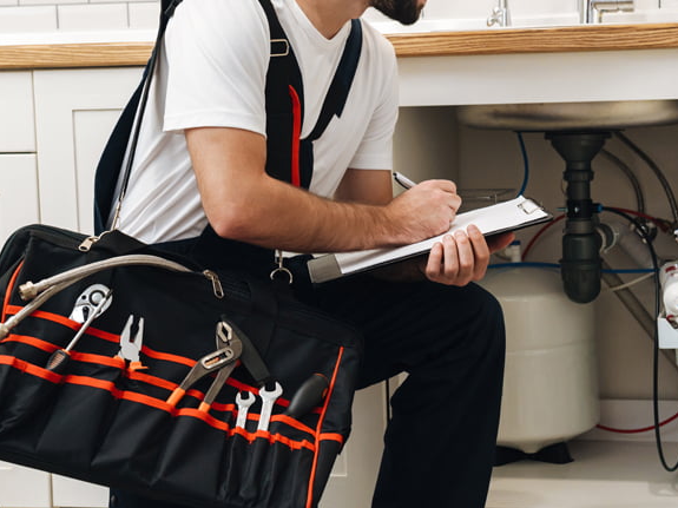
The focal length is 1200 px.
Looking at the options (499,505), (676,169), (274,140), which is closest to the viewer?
(274,140)

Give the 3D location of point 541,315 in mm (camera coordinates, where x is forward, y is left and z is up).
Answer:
(2039, -348, -105)

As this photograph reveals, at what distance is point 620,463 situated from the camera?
6.95 feet

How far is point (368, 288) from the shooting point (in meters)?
1.67

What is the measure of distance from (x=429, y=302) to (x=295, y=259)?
0.20 meters

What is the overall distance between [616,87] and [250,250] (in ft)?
1.89

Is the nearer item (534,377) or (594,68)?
(594,68)

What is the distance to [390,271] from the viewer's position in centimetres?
164

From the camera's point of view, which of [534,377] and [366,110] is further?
[534,377]

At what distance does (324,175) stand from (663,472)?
863 millimetres

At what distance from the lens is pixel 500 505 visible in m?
1.88

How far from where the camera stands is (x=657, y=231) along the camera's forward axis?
231 cm

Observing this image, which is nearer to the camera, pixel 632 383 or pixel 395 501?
pixel 395 501

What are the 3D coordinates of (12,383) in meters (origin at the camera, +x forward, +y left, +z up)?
(1.34, 0.36, -0.14)

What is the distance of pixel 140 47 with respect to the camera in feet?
6.00

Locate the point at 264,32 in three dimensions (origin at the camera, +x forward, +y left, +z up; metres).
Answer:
(1.43, 0.09, 0.27)

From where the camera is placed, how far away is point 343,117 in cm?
160

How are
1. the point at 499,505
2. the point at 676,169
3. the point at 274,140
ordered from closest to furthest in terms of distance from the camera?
the point at 274,140 → the point at 499,505 → the point at 676,169

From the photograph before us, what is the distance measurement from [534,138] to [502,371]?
34.3 inches

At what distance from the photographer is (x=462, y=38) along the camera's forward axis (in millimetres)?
1726

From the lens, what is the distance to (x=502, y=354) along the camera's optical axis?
1668 millimetres

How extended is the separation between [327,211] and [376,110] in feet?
0.81

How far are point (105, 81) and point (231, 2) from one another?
1.70 feet
